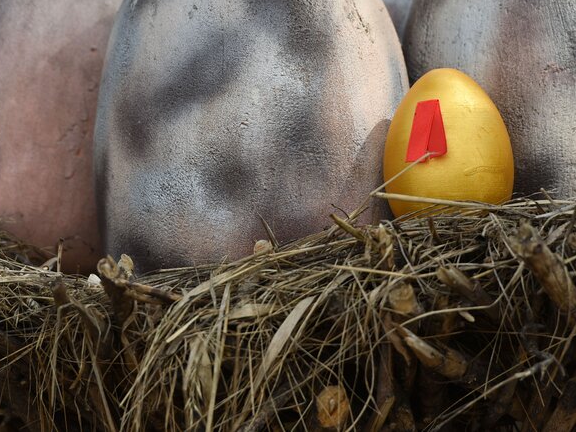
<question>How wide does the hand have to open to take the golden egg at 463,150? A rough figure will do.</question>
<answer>I'd put it at 5 cm.</answer>
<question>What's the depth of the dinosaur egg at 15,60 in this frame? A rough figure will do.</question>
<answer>Around 87 cm.</answer>
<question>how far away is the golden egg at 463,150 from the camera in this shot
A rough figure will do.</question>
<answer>Maybe 77 cm.</answer>
